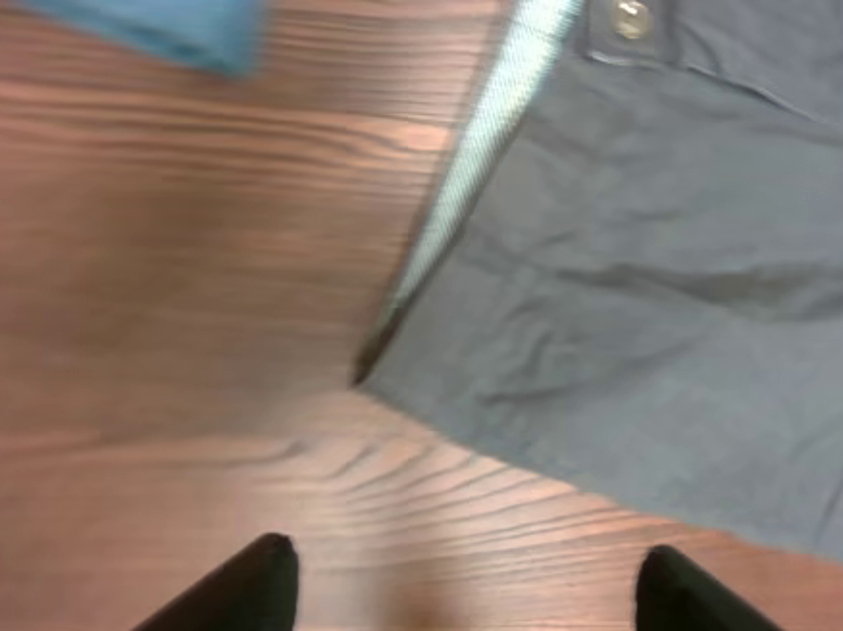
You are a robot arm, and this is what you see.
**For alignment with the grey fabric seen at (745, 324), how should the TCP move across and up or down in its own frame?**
right by 14.7 cm, down by 6.3 cm

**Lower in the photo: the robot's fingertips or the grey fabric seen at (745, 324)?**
the robot's fingertips

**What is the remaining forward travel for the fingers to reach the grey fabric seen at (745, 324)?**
23.5 cm

